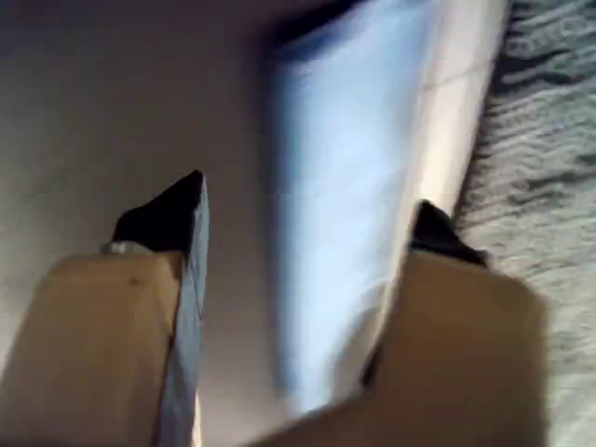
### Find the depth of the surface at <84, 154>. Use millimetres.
165 mm

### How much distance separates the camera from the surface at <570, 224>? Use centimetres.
43.0 cm

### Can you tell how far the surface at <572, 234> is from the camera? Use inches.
17.1 in

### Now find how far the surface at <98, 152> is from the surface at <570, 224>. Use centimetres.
41.5 cm

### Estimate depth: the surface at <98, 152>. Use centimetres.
16.8 cm

